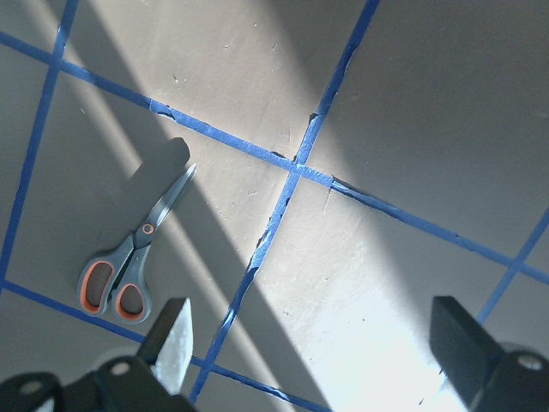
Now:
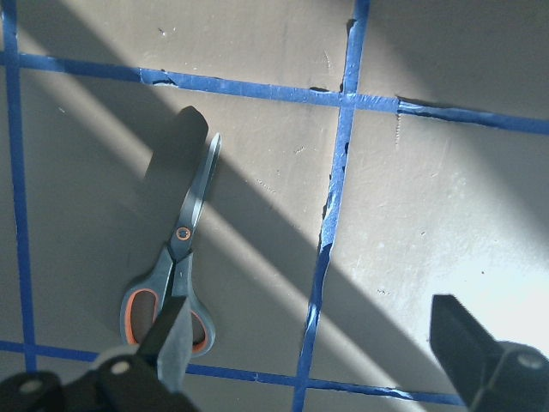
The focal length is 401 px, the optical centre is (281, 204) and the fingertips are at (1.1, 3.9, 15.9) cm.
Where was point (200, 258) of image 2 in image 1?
[155, 250]
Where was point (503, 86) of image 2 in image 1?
[409, 192]
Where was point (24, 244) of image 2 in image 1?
[20, 200]
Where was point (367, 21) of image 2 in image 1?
[325, 118]
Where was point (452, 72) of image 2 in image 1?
[376, 171]
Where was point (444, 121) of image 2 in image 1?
[362, 204]
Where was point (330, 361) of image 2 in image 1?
[233, 355]
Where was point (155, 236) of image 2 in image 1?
[126, 224]
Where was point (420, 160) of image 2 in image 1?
[338, 226]
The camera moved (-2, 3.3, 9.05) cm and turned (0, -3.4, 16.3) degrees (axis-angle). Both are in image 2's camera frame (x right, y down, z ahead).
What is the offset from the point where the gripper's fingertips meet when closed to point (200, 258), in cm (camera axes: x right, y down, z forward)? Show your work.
Same point in image 1: (155, 250)
Lens distortion: small
Corrected for the turn = (155, 250) rotated by (0, 3.4, -16.3) degrees = (198, 279)
Parallax in y = 279 - 258 = 21 px
Pixels from centre = 279 - 204 = 75 px
Depth = (focal length * move down - pixels from centre * move ahead) / parallax = (401 * 3.3 - 75 * 9.05) / 21 = (1323.3 - 678.75) / 21 = 644.55 / 21 = 30.7 cm
Right of the camera = (x - centre x) * depth / focal length = (200 - 281) * 30.7 / 401 = -6.2 cm
Down from the camera = (y - centre y) * depth / focal length = (258 - 204) * 30.7 / 401 = 4.1 cm
From the fingertips = (right, down, depth) - fingertips = (-6.2, 4.1, 30.7) - (1.1, 3.9, 15.9) = (-7.3, 0.2, 14.8) cm
Between the fingers? no
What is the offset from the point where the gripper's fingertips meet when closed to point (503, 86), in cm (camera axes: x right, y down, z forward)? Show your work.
Same point in image 1: (409, 192)
Lens distortion: small
Corrected for the turn = (409, 192) rotated by (0, 3.4, -16.3) degrees = (427, 152)
Parallax in x = 427 - 503 = -76 px
Pixels from centre = 427 - 281 = 146 px
Depth = (focal length * move right - pixels from centre * move ahead) / parallax = (401 * (-2) - 146 * 9.05) / (-76) = (-802 - 1321.3) / (-76) = -2123.3 / (-76) = 27.9 cm
Right of the camera = (x - centre x) * depth / focal length = (503 - 281) * 27.9 / 401 = 15.4 cm
Down from the camera = (y - centre y) * depth / focal length = (86 - 204) * 27.9 / 401 = -8.2 cm
From the fingertips = (right, down, depth) - fingertips = (15.4, -8.2, 27.9) - (1.1, 3.9, 15.9) = (14.3, -12.1, 12.0) cm
Between the fingers? no
